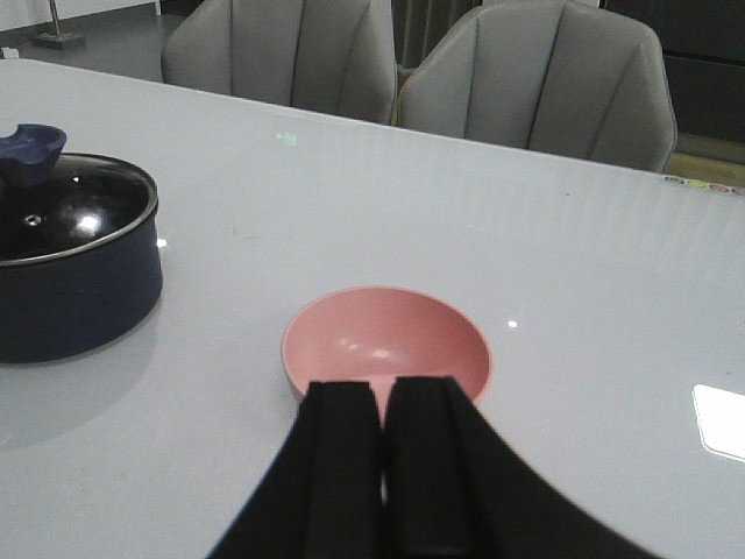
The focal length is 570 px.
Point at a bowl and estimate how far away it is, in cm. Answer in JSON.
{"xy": [374, 334], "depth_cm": 42.7}
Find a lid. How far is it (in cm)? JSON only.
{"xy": [94, 198], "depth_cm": 43.1}
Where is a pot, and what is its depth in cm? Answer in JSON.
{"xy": [82, 278], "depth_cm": 38.8}
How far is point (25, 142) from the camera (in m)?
0.418
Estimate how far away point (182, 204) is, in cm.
63.3
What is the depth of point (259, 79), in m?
1.199
